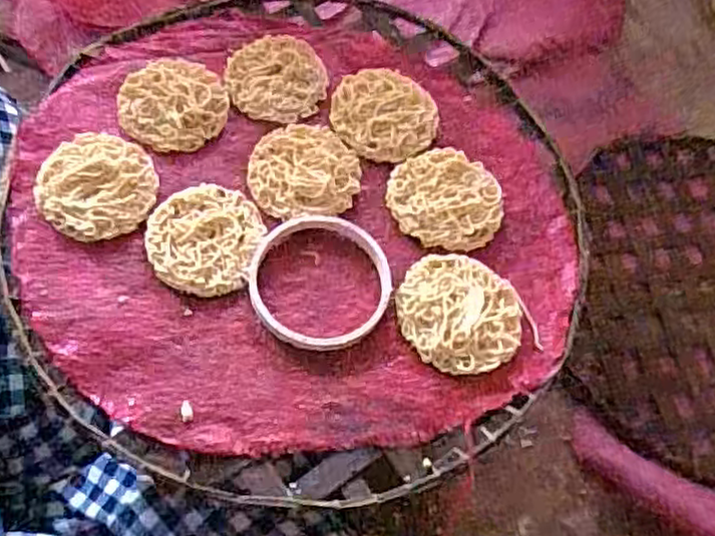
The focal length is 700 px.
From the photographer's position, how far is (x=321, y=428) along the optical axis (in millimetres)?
396

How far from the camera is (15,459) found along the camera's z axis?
470mm

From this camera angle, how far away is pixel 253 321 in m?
0.42

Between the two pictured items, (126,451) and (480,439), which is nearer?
(126,451)

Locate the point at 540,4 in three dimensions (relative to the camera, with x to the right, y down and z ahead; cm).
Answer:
(23.2, -34.1, 91.0)

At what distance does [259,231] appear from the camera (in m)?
0.45

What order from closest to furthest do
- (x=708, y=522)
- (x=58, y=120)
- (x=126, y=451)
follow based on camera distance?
(x=126, y=451) < (x=58, y=120) < (x=708, y=522)

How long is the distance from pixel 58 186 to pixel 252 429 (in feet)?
0.65

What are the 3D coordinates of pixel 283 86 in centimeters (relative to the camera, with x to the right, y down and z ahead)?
(-5.6, -13.4, 50.6)

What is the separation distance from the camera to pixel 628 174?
31.24 inches

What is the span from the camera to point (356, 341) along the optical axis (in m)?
0.42

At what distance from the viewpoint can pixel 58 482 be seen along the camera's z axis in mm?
473

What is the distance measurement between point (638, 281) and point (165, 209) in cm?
50.3

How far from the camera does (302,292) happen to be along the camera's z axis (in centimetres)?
43.7

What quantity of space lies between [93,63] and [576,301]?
37.0 centimetres

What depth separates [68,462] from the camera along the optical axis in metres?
0.47

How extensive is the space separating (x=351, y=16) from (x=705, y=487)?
0.50 metres

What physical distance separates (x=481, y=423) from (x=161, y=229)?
226mm

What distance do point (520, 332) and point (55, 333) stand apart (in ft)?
0.91

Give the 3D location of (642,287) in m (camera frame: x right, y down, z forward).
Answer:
(0.282, 0.018, 0.734)

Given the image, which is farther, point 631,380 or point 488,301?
point 631,380

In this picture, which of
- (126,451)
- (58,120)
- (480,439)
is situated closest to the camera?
(126,451)

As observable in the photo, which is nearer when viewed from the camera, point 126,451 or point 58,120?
point 126,451
